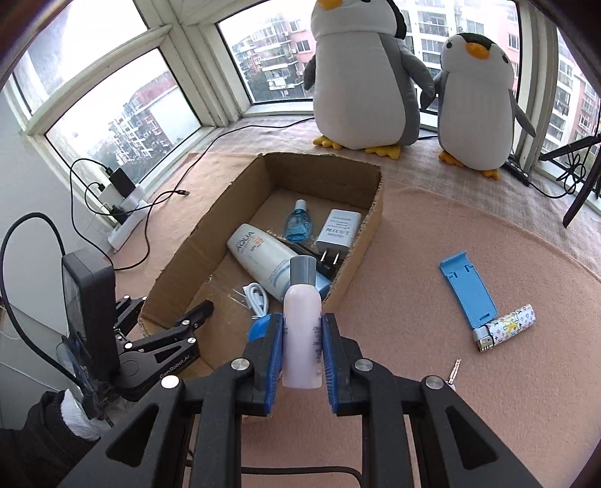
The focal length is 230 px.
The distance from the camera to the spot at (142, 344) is 0.155 m.
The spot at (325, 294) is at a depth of 0.194 m.
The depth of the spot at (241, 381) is 0.070 m.
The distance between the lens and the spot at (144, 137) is 0.426 m.
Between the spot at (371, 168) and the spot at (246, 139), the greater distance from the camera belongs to the spot at (246, 139).
